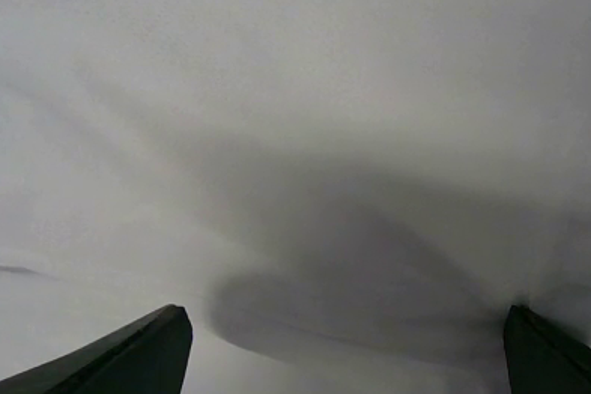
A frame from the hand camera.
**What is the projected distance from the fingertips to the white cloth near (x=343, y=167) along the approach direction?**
2.8 cm from the fingertips.

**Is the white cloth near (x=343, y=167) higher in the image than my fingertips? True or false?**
True.

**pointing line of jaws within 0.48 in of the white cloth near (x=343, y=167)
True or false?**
false

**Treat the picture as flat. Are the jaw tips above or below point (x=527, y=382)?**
In the picture, the jaw tips are above point (x=527, y=382).

